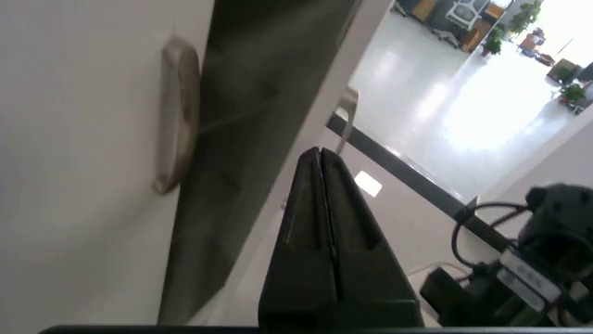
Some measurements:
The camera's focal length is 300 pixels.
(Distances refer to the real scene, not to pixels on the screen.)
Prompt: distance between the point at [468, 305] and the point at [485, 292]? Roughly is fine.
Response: 21 mm

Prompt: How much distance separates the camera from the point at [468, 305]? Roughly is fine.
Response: 286 mm

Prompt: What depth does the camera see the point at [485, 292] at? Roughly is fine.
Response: 284 mm

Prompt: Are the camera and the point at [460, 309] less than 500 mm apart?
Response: yep

